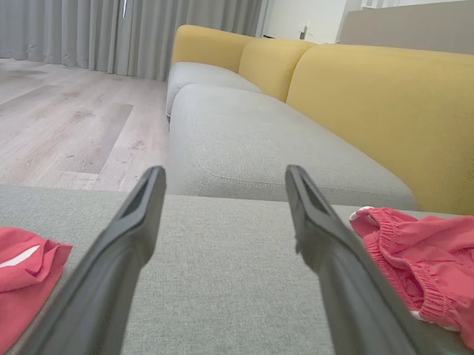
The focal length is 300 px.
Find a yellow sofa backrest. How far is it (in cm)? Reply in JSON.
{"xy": [467, 121], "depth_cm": 67.0}
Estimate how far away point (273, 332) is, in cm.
22.5
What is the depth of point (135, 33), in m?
3.261
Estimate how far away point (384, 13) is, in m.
1.433
